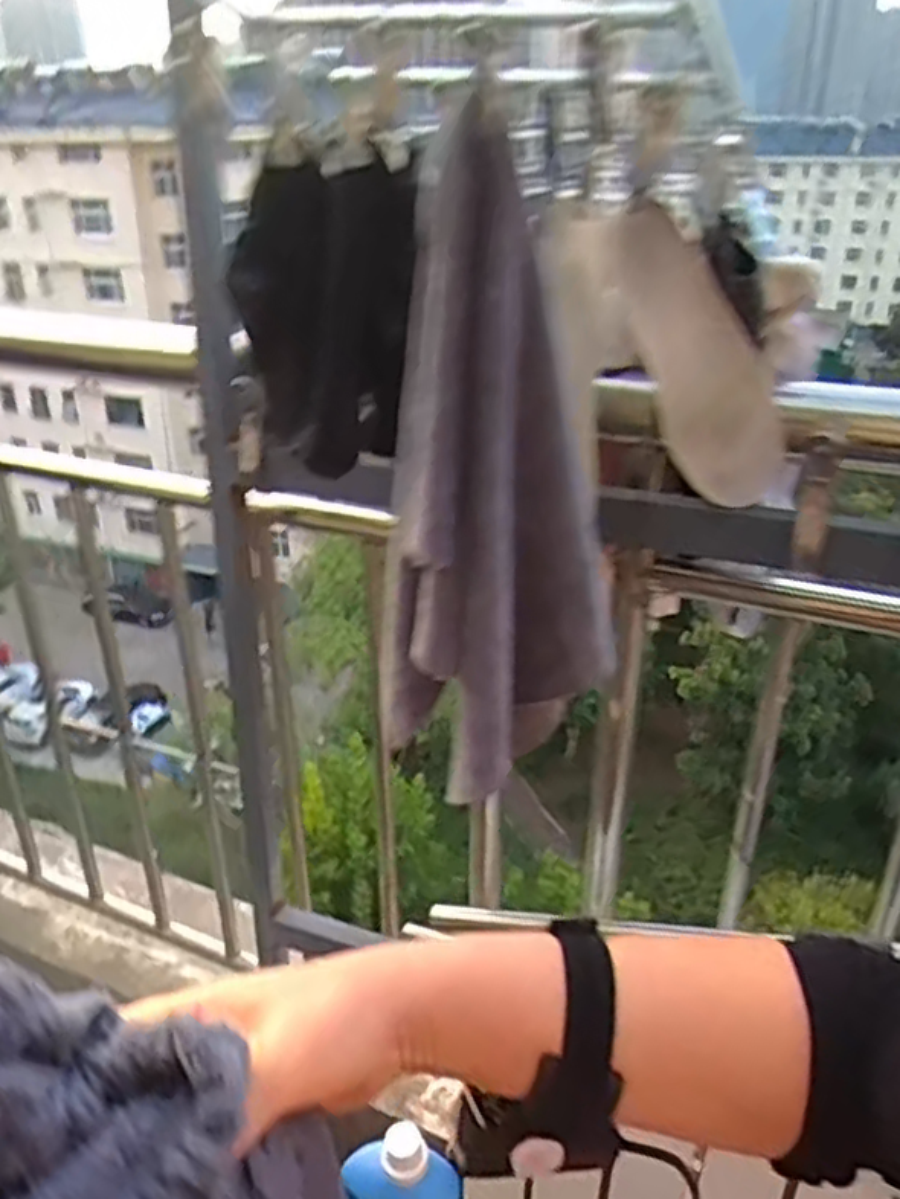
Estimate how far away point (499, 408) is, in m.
0.488
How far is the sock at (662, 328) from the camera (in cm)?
68.3
